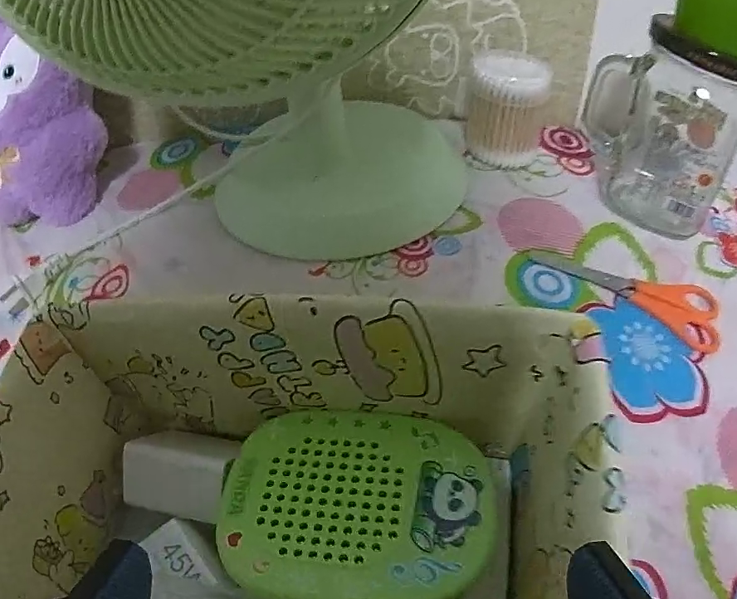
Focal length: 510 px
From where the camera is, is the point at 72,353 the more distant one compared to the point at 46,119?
No
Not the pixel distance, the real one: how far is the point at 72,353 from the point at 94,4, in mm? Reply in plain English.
In the real scene, the point at 72,353 and the point at 94,4 are separated by 140 millimetres, point to point.
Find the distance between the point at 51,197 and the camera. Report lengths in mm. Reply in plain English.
By my estimate, the point at 51,197 is 345 millimetres from the camera.
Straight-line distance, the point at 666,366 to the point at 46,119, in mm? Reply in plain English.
Straight-line distance, the point at 666,366 to the point at 46,119: 442 millimetres.
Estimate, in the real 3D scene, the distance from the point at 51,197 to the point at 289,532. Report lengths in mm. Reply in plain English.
The point at 51,197 and the point at 289,532 are 340 millimetres apart.
